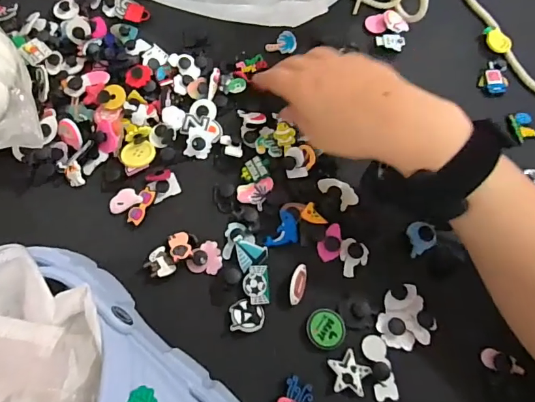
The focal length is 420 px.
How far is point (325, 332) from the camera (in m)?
0.303
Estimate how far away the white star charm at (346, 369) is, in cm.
29.2
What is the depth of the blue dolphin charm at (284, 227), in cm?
33.9
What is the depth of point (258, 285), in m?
0.319
